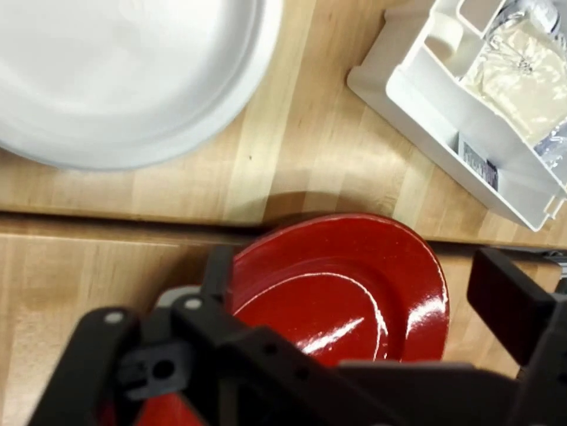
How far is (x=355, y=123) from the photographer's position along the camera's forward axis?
0.890 ft

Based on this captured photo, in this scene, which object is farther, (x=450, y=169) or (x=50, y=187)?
(x=450, y=169)

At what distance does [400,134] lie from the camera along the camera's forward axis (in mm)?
292

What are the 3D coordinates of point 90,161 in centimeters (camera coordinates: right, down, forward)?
(-8.2, -2.2, 18.2)

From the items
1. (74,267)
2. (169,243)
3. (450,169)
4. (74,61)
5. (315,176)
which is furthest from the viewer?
(450,169)

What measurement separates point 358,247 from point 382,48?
121 mm

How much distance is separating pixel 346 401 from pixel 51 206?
0.180 meters

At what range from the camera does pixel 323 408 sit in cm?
7.2

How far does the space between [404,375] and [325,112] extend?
0.190m

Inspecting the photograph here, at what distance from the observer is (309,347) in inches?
12.44

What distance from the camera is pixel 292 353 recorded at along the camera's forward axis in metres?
0.089

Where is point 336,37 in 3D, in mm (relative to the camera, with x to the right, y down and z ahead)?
(30, -99, 245)

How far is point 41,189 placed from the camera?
0.647 feet

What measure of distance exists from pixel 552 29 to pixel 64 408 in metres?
0.323

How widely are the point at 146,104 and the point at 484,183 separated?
21.8 cm

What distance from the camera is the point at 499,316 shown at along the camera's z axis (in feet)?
0.467

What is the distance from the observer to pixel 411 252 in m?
0.306

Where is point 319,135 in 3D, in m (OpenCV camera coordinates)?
(0.022, -0.047, 0.262)

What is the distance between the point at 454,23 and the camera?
0.759ft

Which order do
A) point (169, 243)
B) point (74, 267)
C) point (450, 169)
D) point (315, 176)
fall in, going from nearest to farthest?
point (74, 267) < point (169, 243) < point (315, 176) < point (450, 169)

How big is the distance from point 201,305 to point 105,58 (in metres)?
0.132

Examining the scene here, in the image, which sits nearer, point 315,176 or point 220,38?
point 220,38

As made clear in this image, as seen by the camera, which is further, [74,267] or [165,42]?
[74,267]
